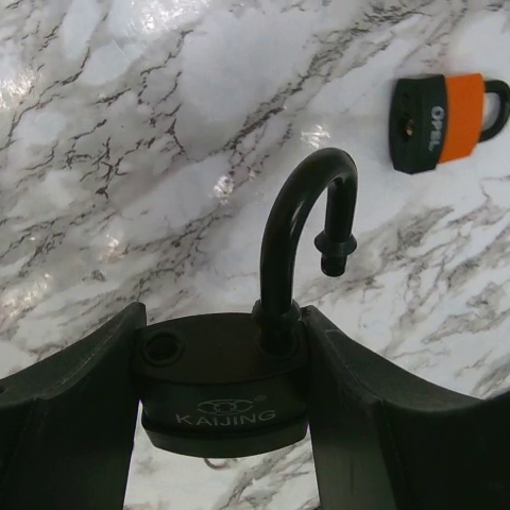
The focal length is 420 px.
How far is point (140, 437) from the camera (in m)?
0.26
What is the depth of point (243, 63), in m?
0.18
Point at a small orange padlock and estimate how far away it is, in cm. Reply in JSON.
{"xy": [437, 111], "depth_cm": 19.4}
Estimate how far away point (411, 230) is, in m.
0.25
